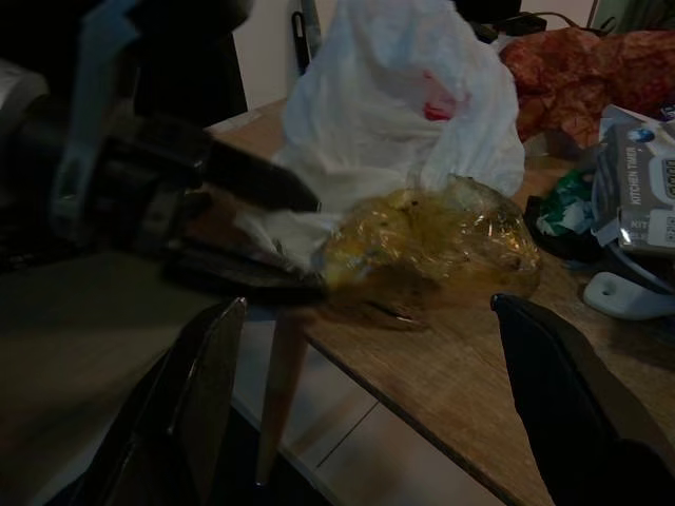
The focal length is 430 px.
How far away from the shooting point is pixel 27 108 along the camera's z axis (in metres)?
0.155

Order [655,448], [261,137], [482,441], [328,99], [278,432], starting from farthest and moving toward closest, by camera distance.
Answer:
[278,432] → [261,137] → [328,99] → [482,441] → [655,448]

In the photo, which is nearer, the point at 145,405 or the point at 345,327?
the point at 145,405

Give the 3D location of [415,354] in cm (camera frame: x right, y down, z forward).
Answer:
(3.9, 5.4, 21.3)

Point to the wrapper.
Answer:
(434, 247)

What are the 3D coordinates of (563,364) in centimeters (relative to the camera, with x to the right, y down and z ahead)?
(4.1, 2.1, 7.7)

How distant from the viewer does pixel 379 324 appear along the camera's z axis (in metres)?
0.225

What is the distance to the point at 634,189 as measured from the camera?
254 mm

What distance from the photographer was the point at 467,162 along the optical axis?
0.251 meters

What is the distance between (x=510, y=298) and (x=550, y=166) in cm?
31.5

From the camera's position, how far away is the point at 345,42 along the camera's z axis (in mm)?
252

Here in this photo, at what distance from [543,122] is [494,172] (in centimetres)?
15.0

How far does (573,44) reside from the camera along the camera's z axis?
1.265 feet

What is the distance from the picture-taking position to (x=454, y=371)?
206mm

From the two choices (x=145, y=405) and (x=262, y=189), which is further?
(x=262, y=189)

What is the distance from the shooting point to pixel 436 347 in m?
0.216

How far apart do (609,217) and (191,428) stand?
261 mm

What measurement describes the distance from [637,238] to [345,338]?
169 millimetres

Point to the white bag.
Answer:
[400,105]
